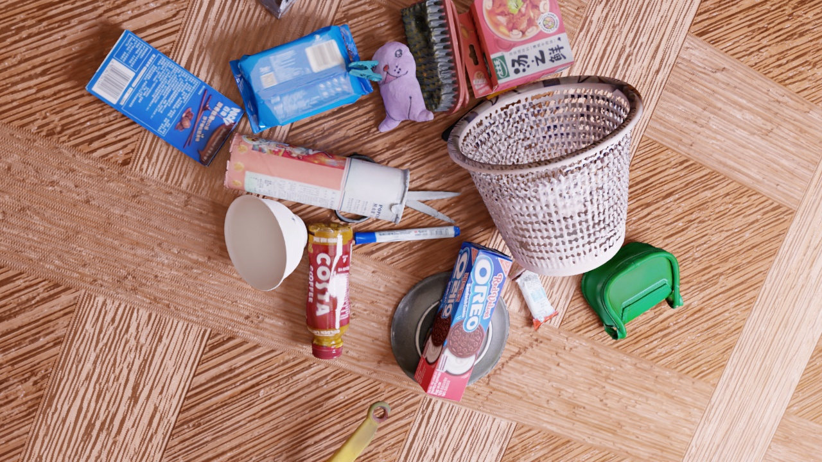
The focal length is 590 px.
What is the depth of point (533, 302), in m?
0.840
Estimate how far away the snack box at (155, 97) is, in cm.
70.0
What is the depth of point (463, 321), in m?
0.763
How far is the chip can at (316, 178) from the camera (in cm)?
72.3
